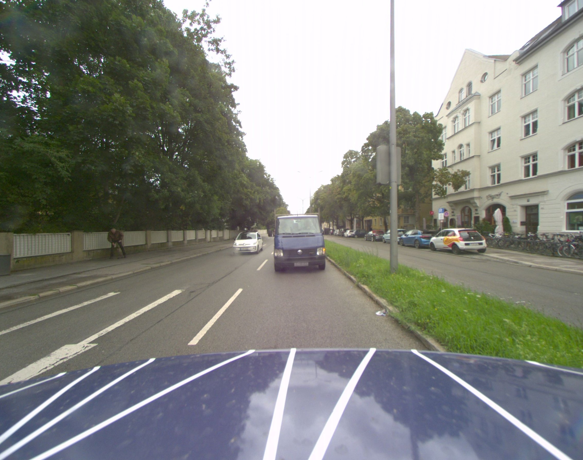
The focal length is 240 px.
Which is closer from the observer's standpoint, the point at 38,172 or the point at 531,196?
the point at 38,172

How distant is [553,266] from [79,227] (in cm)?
2124

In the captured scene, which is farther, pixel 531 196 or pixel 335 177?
pixel 335 177

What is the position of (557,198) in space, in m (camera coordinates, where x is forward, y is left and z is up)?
(17.30, -19.80, 2.33)

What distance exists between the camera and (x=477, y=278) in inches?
309

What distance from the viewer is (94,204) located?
1226 centimetres

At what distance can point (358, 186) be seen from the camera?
32690mm

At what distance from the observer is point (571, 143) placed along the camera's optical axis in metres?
16.4

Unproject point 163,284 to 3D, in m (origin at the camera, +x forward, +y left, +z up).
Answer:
(7.76, 4.20, -1.80)

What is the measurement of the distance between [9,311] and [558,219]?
28.9 metres

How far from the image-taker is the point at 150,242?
1717 centimetres

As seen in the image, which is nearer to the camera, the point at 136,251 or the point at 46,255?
the point at 46,255

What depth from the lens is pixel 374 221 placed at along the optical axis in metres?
57.8

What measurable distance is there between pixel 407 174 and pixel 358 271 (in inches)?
915

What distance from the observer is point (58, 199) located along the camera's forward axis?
10257 millimetres

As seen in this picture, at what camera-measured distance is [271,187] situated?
43.7 m

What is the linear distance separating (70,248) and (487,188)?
108 feet

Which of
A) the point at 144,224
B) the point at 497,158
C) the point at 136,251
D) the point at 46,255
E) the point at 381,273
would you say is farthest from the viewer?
the point at 497,158

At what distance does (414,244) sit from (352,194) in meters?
21.2

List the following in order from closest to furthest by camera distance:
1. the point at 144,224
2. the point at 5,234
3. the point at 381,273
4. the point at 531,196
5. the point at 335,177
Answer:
the point at 381,273
the point at 5,234
the point at 144,224
the point at 531,196
the point at 335,177

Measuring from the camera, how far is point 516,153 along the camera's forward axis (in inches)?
806

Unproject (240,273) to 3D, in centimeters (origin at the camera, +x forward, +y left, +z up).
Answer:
(924, 202, -171)

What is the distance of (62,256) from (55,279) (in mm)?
3140
